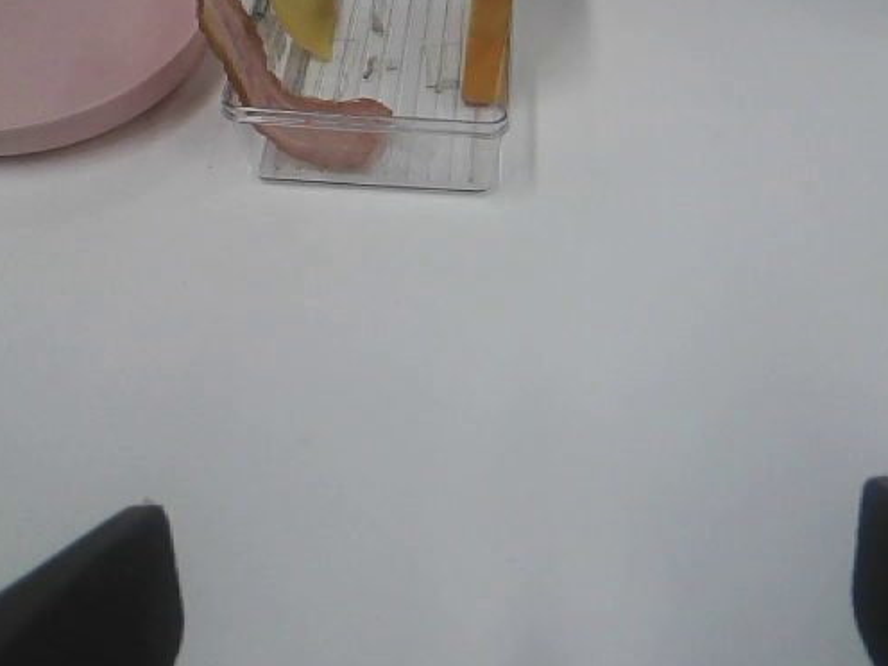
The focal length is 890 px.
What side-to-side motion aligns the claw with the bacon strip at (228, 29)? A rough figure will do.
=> Left: 119 mm.
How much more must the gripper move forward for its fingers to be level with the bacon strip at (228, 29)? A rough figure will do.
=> About 332 mm.
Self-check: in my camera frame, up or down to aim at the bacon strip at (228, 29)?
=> Up.
